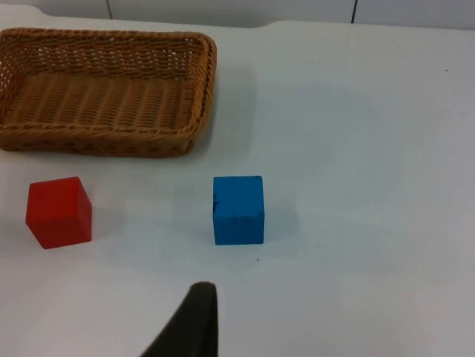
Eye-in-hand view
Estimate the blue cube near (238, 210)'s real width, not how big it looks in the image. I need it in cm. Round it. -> 5 cm
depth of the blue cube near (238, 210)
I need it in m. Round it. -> 0.42 m
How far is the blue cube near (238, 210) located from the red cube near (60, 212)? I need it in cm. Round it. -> 17 cm
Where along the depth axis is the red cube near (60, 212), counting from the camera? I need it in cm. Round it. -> 42 cm
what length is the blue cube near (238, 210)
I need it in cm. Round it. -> 7 cm
